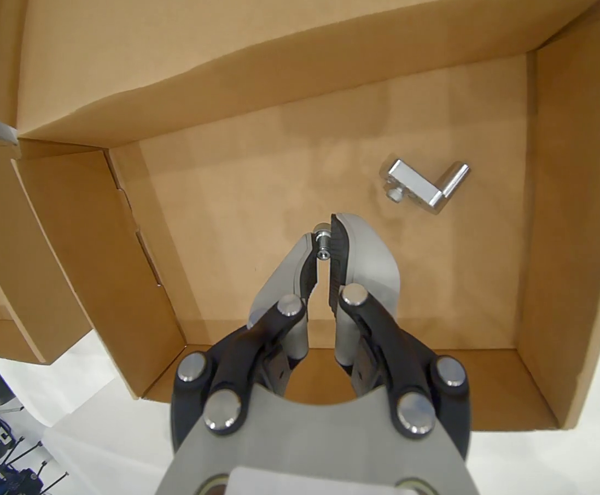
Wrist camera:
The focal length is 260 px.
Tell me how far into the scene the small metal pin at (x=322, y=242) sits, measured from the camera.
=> 12.5 centimetres
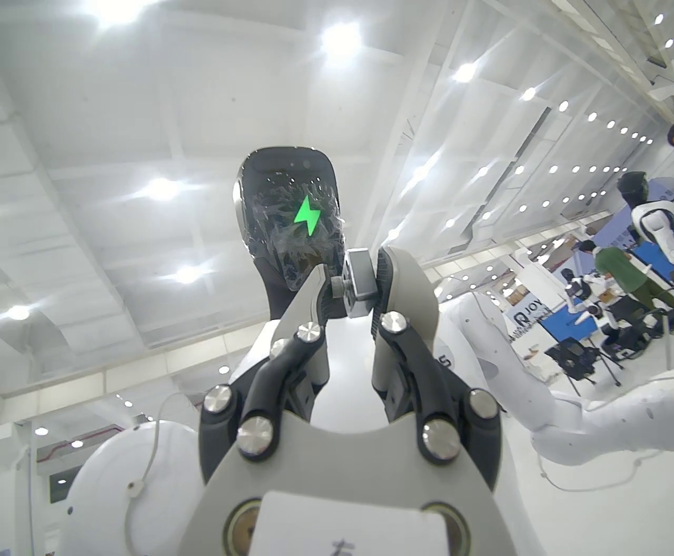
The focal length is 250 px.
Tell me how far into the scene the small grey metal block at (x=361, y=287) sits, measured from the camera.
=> 11.7 centimetres
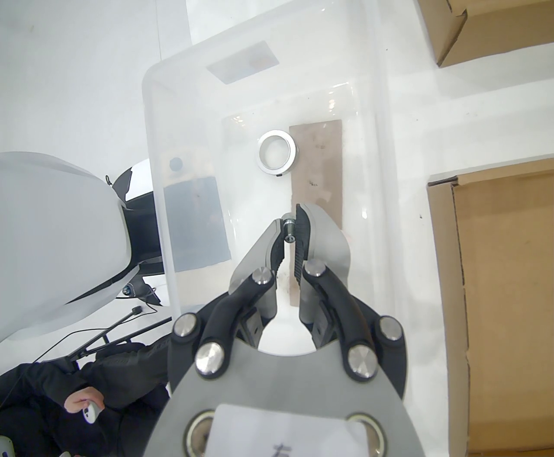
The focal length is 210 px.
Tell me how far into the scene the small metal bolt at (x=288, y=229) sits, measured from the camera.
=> 12.6 centimetres
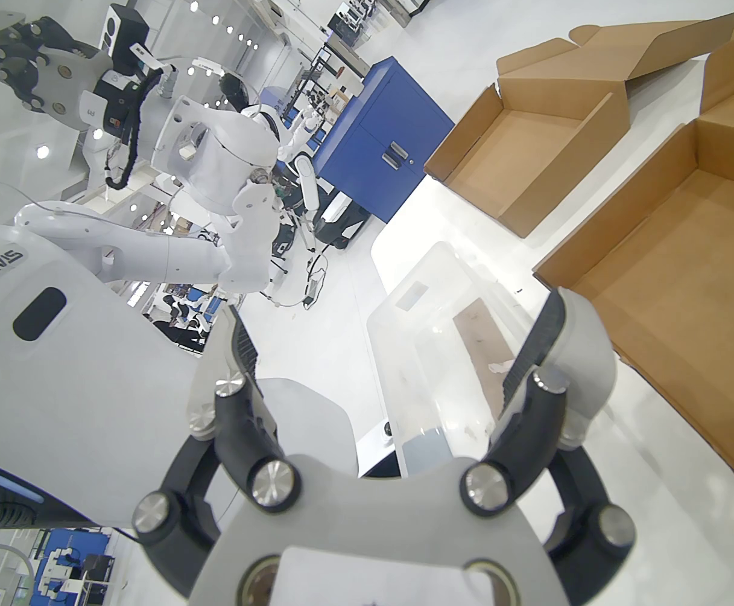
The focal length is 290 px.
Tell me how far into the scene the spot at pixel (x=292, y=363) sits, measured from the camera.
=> 270.4 centimetres
